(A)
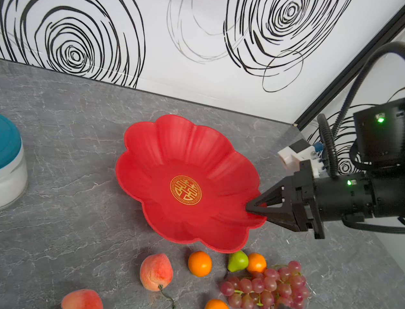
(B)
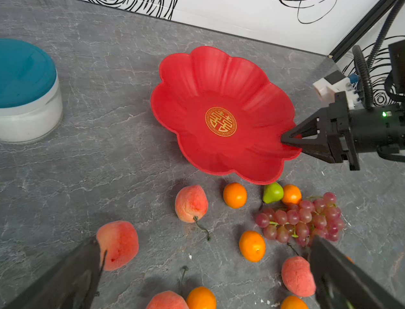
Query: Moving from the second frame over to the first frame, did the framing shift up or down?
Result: Up
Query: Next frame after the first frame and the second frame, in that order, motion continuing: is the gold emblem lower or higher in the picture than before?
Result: Higher
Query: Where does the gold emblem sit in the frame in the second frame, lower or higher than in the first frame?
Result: Higher
